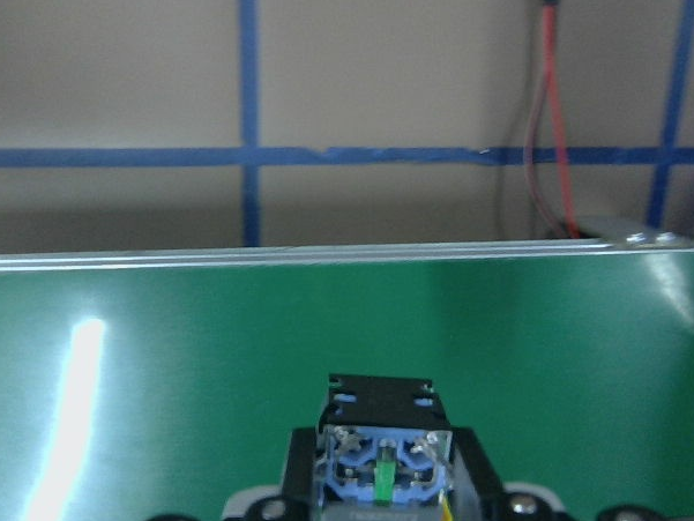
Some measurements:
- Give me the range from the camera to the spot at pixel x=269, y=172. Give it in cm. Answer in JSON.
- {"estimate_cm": 31}
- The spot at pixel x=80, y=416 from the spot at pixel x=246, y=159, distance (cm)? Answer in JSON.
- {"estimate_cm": 16}
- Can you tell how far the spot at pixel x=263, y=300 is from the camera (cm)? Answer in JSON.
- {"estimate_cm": 25}
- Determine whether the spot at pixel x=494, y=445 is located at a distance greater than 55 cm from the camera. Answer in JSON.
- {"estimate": false}
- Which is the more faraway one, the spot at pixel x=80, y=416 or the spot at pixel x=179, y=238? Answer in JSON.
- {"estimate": "spot at pixel x=179, y=238"}
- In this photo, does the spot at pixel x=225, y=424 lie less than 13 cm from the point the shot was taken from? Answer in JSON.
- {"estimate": false}
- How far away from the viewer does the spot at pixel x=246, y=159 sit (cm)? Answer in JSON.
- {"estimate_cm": 30}
